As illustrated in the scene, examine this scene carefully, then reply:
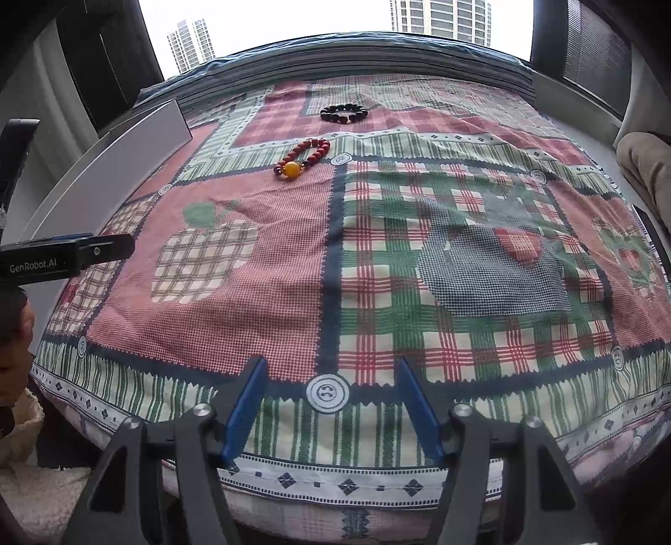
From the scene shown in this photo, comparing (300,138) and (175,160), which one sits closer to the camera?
(300,138)

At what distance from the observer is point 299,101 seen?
0.41 m

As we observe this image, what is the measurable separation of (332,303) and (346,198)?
3.94 inches

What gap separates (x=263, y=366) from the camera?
0.349 feet

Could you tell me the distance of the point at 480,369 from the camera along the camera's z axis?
0.13 m

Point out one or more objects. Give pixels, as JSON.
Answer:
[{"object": "black bracelet", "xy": [344, 113]}, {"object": "red bracelet", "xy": [303, 159]}]

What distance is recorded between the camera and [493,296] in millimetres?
152

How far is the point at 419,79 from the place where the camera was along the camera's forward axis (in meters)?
0.41

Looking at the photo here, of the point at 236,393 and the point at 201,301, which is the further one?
the point at 201,301

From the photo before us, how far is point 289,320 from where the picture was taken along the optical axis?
0.536ft

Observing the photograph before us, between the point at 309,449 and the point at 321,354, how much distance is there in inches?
2.22

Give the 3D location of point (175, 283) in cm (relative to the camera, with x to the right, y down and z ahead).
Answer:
(-13.6, -0.6, 19.4)

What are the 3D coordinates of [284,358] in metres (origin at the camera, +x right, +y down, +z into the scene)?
(-0.029, 0.041, 0.150)

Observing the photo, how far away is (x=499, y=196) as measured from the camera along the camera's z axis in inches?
8.19

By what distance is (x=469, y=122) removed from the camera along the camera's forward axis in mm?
290

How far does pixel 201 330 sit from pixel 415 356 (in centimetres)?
14.1

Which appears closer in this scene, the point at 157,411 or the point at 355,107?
the point at 157,411

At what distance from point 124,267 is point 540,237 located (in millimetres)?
423
